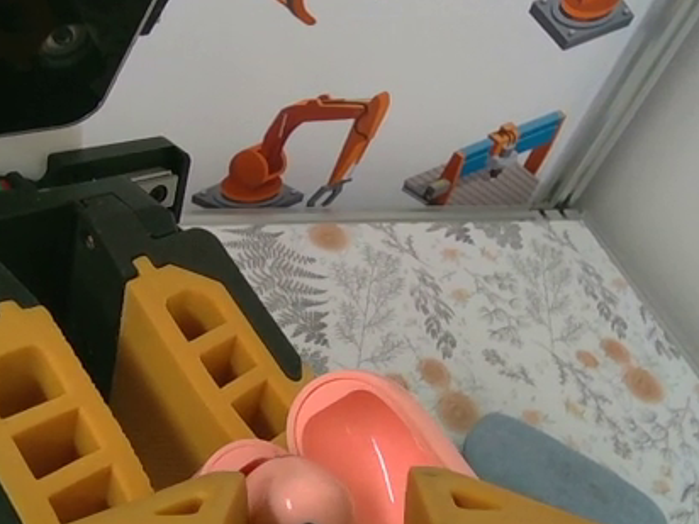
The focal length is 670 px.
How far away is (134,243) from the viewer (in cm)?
13.1

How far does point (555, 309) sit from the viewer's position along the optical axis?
685mm

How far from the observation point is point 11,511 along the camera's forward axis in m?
0.091

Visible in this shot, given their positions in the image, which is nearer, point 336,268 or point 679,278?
point 336,268

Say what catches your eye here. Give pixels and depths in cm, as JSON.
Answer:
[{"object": "stickered wall", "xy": [423, 41], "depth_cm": 65.7}]

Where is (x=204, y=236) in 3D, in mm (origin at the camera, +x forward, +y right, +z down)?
(142, -31, -5)

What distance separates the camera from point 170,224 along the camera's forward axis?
14.0 centimetres

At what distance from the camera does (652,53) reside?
72.7 cm

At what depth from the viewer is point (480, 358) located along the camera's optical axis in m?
0.611

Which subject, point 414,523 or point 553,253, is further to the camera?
point 553,253

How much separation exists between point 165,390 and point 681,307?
0.757m

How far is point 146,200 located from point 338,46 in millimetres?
527

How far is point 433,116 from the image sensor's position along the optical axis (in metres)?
0.731

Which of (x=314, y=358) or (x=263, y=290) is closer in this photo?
(x=314, y=358)

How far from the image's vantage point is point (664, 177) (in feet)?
2.557

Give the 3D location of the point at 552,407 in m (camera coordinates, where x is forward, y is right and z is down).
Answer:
(0.593, 0.177, 0.128)

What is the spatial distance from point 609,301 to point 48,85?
69.7cm
